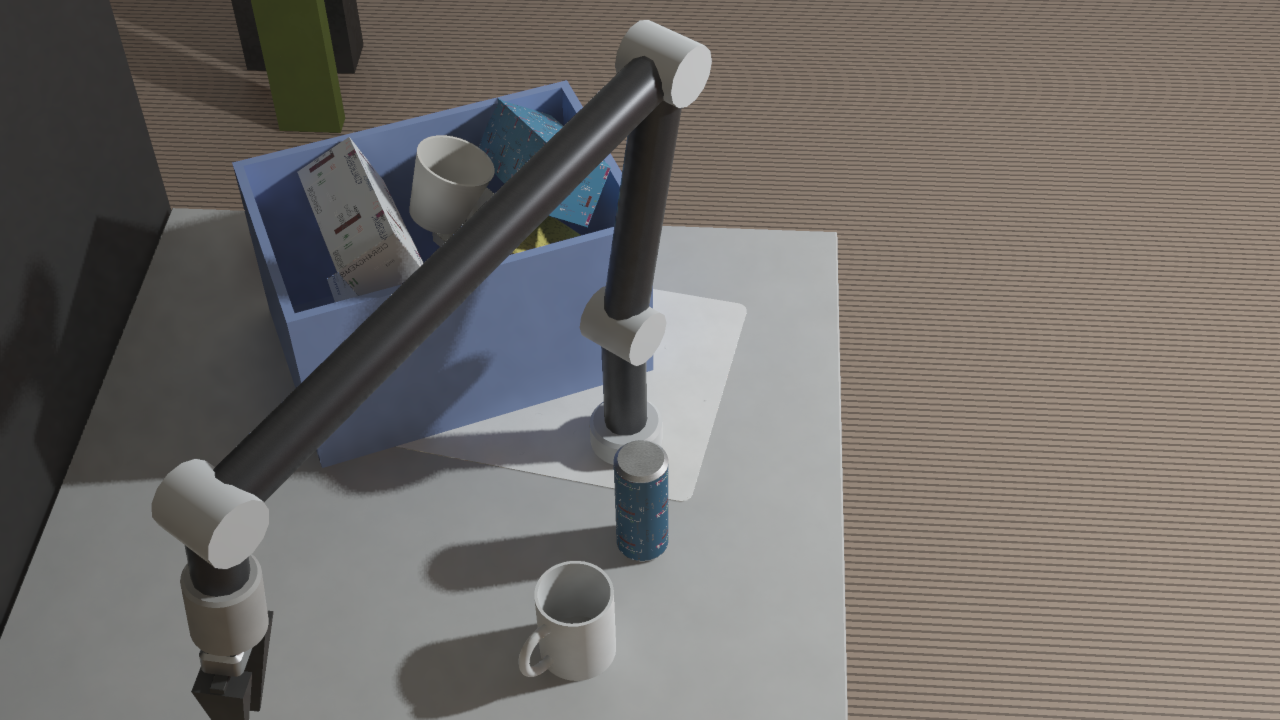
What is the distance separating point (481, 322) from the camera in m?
1.670

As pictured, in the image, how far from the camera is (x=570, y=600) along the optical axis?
157.3 centimetres

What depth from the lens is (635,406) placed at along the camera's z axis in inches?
66.21

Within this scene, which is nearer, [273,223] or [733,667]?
[733,667]

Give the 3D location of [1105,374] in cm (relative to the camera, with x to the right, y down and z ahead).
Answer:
(77.2, 2.4, 269.7)

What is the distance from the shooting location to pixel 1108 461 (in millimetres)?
2569

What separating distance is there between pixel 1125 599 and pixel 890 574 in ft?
1.126

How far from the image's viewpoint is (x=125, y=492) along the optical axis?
171.4cm

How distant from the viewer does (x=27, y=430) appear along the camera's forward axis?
1651 millimetres

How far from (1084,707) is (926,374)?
2.134 feet

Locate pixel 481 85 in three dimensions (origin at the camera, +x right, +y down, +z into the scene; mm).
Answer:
(-318, -550, 3259)

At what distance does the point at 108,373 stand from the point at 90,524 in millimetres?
216

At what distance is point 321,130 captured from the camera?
3154 millimetres

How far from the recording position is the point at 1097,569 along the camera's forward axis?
242.6cm

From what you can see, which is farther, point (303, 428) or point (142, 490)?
point (142, 490)

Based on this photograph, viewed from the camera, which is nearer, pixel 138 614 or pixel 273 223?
pixel 138 614

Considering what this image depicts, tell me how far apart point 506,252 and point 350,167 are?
0.434 metres
